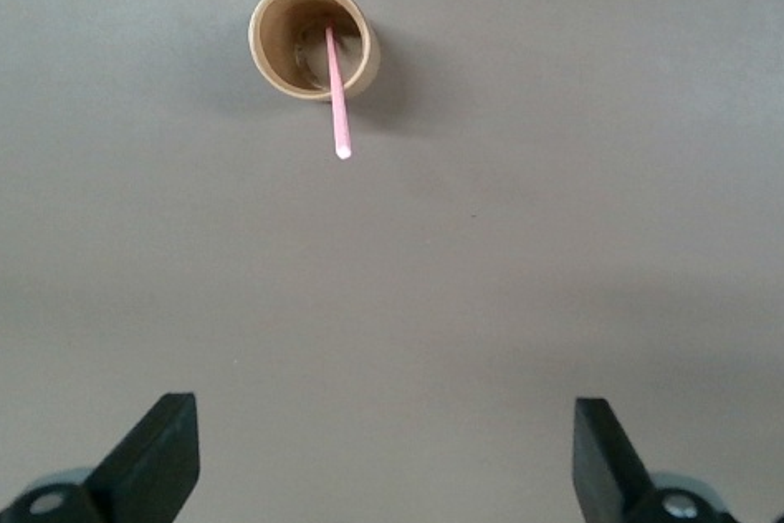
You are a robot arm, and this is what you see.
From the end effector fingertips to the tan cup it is 38.2 centimeters.
